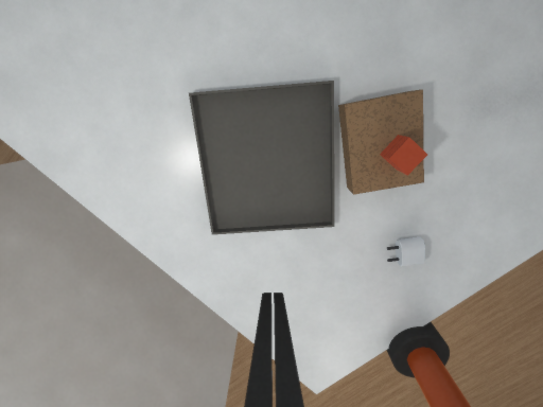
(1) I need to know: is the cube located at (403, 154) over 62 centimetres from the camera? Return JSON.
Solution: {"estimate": false}
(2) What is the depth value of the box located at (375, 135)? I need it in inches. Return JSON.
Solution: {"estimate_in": 12.3}
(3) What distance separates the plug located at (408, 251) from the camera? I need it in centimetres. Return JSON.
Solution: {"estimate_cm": 37.4}
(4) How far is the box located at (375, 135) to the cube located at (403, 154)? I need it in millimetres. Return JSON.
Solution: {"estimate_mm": 40}
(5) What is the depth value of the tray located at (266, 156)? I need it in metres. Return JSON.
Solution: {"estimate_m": 0.354}
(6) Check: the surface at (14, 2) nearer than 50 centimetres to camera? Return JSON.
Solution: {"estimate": true}
